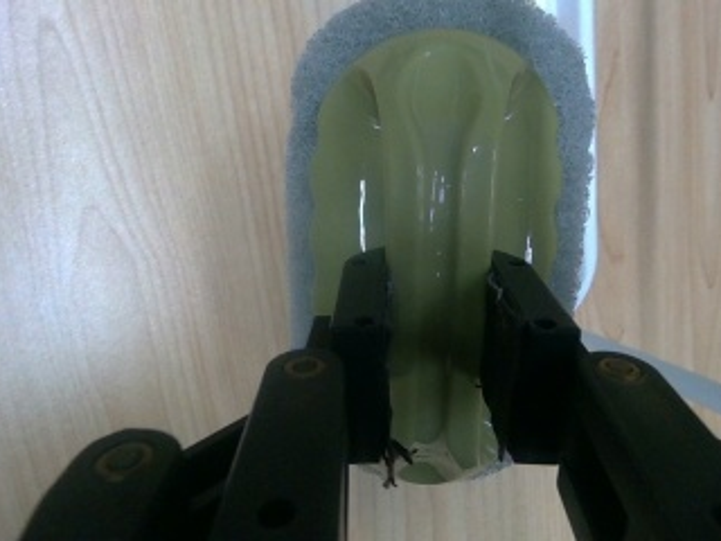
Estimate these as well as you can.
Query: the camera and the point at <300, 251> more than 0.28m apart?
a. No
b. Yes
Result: a
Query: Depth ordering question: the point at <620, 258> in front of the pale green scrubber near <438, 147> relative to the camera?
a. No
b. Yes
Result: a
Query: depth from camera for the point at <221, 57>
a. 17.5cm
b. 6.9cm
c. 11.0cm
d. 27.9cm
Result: a
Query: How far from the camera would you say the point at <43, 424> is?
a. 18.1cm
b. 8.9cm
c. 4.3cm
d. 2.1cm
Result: a
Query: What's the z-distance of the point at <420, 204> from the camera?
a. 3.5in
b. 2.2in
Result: a
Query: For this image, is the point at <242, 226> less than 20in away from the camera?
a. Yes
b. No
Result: a
